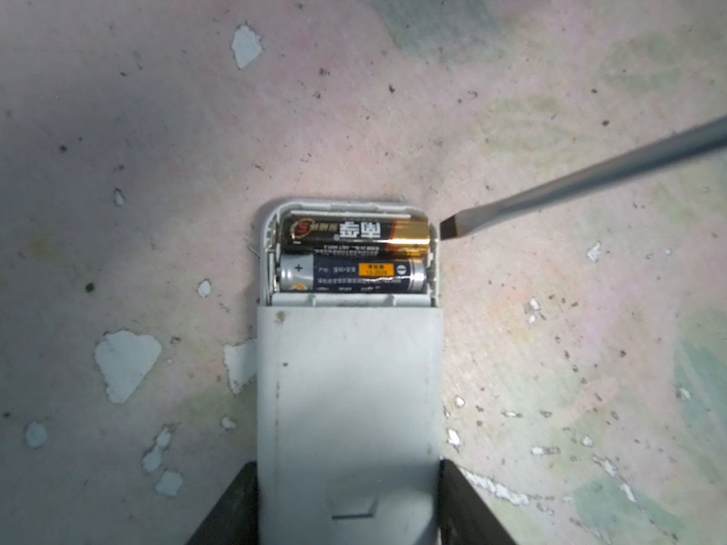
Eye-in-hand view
Depth reading at the point at x=111, y=198? In centimeters, please. Tell me briefly.
Roughly 9.1 centimetres from the viewpoint.
Is it more than 5 centimetres from the camera to the point at x=619, y=320?
Yes.
I want to know how far the point at x=235, y=484 is from the camera. In centimeters, please. Tell me briefly.
Estimated at 7.7 centimetres.
Depth reading at the point at x=222, y=448? In centimeters, please. Tell me briefly.
Estimated at 9.1 centimetres.
If I'm looking through this camera, how far away is the point at x=337, y=191? In centimeters, please. Tell me briefly.
Its depth is about 10.3 centimetres.
